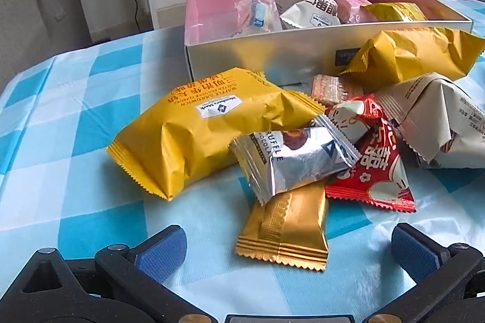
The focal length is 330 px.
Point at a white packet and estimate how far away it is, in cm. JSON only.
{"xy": [429, 110], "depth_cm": 15.7}
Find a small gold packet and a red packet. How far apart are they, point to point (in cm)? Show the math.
Small gold packet: pixel (284, 232), depth ≈ 14.5 cm
Red packet: pixel (376, 181), depth ≈ 16.2 cm
Difference in the image plane ≈ 5.1 cm
Depth difference = 16.2 - 14.5 = 1.7 cm
Total distance = sqrt(difference in the image plane^2 + depth difference^2) = sqrt(5.1^2 + 1.7^2) = 5.4 cm
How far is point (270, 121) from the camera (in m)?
0.18
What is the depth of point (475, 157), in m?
0.16
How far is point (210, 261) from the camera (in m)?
0.14
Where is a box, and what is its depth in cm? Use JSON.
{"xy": [289, 56], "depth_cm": 23.1}
